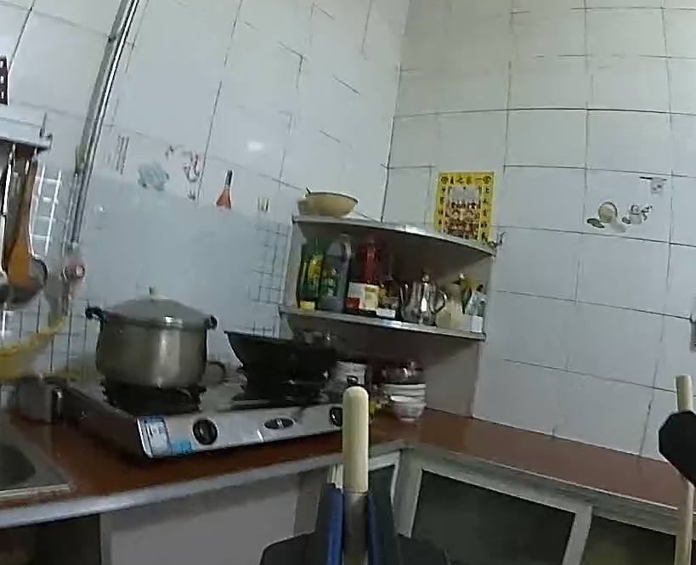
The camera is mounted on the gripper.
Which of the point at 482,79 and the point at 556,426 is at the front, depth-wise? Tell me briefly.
That's the point at 556,426.
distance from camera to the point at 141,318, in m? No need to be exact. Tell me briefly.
Roughly 1.0 m from the viewpoint.
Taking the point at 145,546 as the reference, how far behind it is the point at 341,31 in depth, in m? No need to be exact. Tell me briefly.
Roughly 1.2 m farther from the camera.
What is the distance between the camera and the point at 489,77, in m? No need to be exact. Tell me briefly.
Roughly 2.1 m from the viewpoint.
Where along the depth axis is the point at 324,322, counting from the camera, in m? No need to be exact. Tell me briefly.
It's 1.9 m away.
